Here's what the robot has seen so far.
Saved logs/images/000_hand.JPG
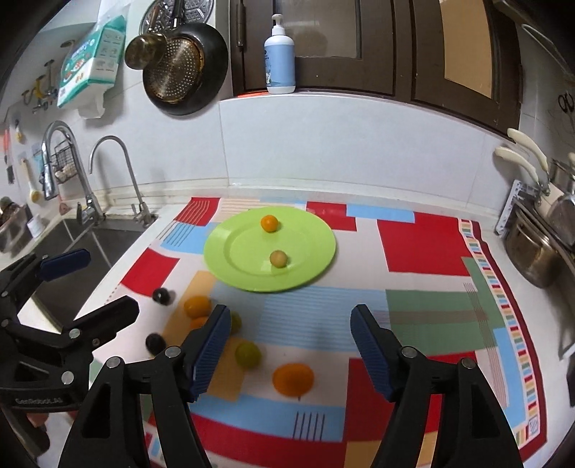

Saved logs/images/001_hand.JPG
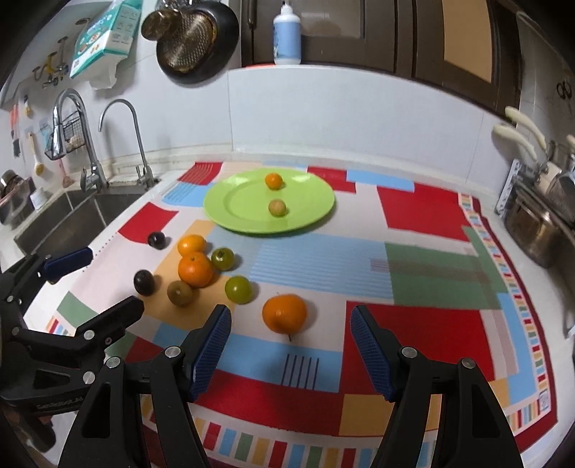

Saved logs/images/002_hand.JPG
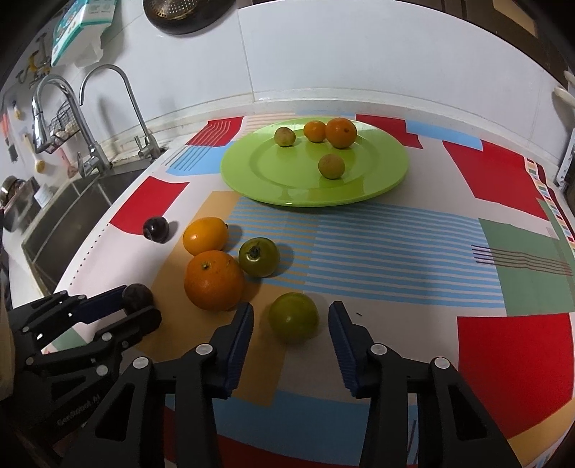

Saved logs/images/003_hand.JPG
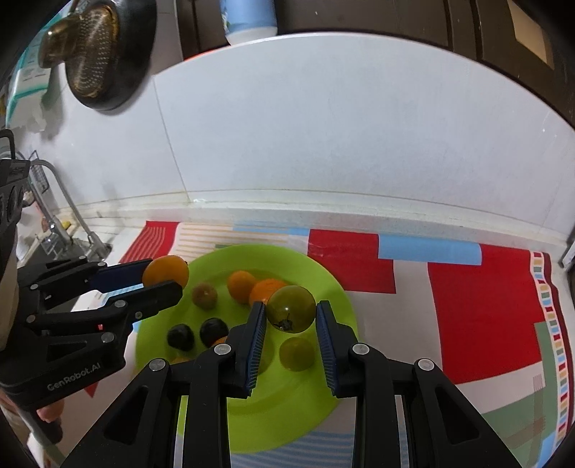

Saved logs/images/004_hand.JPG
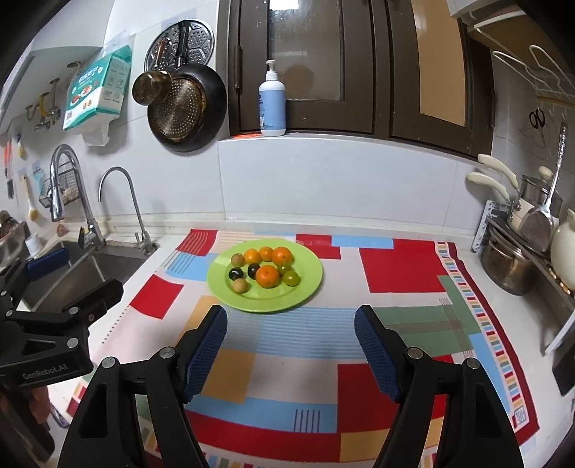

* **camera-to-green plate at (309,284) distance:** 38 cm.
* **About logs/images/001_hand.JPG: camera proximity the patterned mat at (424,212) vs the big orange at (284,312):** The big orange.
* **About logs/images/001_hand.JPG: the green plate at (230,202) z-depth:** 36 cm.
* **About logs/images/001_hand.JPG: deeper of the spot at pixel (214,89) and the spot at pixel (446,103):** The spot at pixel (214,89).
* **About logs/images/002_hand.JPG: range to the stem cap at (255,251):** 14 cm.
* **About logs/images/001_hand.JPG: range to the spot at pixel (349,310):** 21 cm.
